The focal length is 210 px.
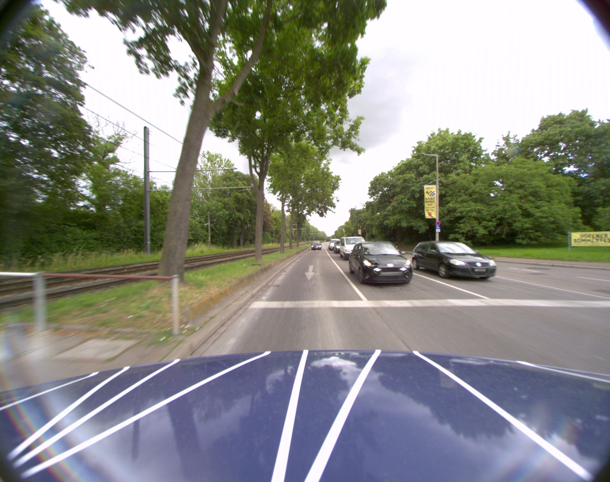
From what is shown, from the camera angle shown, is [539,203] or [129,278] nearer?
[129,278]

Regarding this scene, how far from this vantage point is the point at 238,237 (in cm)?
4057

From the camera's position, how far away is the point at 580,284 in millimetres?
7522

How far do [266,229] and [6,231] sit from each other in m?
43.3

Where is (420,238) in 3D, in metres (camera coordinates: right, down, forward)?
(18.69, -0.84, 34.89)

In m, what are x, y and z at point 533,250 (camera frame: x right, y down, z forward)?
(19.19, 0.57, 18.08)

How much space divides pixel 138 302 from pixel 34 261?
606 inches

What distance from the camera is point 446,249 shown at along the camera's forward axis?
9701 millimetres

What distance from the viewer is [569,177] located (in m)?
23.7

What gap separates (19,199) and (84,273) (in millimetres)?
4378

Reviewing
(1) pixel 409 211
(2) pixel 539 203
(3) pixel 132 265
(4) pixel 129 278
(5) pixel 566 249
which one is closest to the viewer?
(4) pixel 129 278

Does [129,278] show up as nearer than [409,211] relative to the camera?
Yes

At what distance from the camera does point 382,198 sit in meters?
37.0

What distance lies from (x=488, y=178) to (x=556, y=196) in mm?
5496

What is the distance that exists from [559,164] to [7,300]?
4145cm

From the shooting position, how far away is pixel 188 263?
52.5 ft

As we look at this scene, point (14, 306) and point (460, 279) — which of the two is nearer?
point (14, 306)

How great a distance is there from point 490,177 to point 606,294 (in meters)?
19.6

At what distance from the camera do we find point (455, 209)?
2502cm

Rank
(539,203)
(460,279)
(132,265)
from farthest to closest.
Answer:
(539,203) > (132,265) > (460,279)

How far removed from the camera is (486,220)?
2140cm

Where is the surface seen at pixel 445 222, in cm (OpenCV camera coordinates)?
(1655, -242, 2547)

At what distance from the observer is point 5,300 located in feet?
22.0
